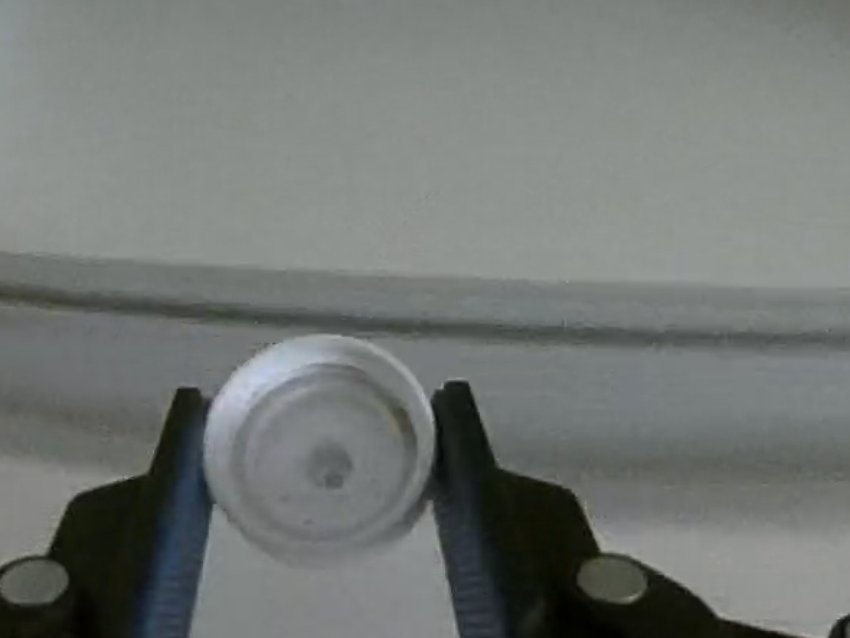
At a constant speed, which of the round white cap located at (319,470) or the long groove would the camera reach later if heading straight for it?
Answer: The long groove
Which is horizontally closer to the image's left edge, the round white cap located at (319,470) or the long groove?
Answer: The round white cap
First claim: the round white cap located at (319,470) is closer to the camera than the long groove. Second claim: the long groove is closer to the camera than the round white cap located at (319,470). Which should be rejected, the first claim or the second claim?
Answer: The second claim
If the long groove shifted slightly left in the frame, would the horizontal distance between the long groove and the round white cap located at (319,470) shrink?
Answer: Yes
